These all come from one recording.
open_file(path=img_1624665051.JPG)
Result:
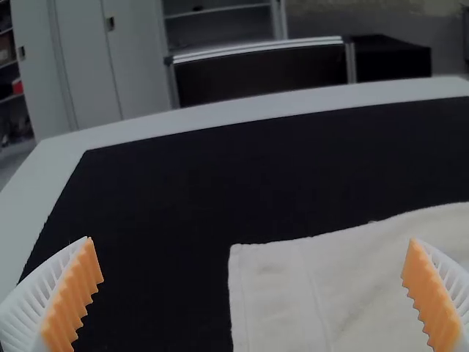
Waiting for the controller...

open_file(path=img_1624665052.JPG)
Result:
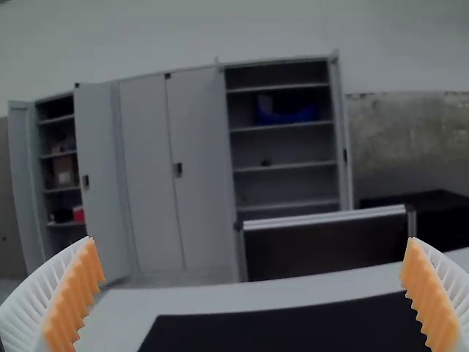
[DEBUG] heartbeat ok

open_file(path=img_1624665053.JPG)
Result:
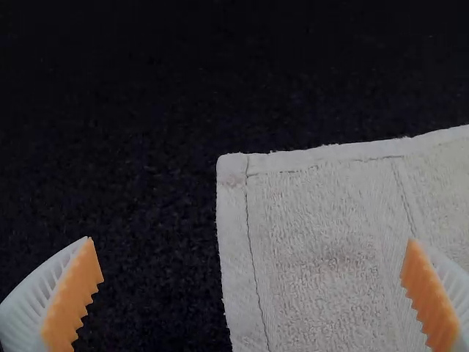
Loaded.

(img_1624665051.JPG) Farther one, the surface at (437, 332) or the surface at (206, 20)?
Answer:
The surface at (206, 20)
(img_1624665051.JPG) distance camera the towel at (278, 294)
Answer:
389 mm
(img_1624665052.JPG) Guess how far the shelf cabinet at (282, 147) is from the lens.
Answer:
3805 mm
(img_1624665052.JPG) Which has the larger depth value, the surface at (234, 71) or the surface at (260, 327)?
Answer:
The surface at (234, 71)
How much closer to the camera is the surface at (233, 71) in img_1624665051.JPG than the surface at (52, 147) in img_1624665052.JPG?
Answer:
2107 mm
